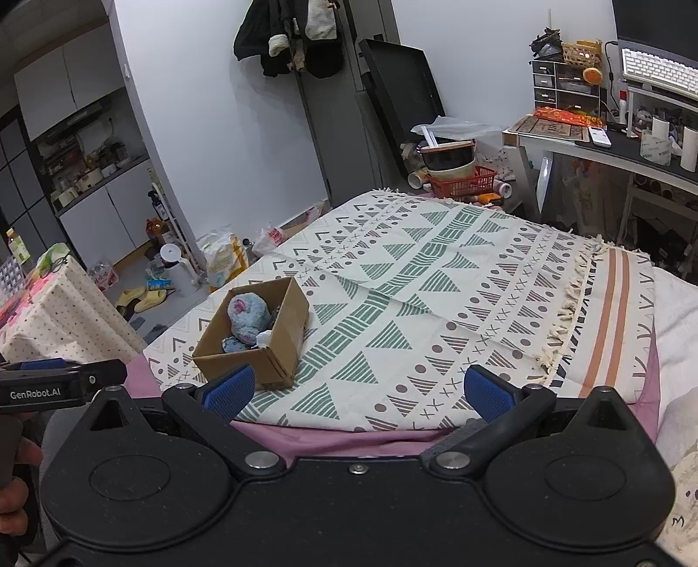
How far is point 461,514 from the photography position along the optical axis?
4.2cm

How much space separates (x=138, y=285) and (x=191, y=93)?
1294 mm

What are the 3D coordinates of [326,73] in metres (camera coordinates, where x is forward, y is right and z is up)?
(1.313, -0.154, 1.022)

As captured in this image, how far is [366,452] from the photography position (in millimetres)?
381

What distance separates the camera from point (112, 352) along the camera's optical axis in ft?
2.364

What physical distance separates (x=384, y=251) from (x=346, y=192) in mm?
1246

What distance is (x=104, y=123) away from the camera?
1.866 m

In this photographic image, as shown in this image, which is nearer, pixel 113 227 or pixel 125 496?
pixel 125 496

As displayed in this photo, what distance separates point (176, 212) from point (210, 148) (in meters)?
0.365

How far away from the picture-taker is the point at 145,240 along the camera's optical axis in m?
2.186

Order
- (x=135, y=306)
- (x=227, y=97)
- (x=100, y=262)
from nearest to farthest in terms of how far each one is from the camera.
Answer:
(x=227, y=97) → (x=135, y=306) → (x=100, y=262)

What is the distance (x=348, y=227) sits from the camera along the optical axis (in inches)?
33.28

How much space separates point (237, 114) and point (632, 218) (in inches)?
67.64

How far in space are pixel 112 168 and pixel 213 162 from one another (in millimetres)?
1292

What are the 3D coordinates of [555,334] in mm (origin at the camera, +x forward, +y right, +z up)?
(430, 300, -71)

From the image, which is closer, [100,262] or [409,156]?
[409,156]

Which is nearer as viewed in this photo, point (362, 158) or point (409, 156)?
point (409, 156)

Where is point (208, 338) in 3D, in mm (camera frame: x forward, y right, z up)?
(508, -253, -86)

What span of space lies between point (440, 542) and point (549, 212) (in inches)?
45.61

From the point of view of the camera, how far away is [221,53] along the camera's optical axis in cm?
117.4

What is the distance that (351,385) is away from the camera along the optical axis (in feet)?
1.496

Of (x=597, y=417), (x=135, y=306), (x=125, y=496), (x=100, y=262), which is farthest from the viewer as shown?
(x=100, y=262)

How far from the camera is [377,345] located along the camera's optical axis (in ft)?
1.680
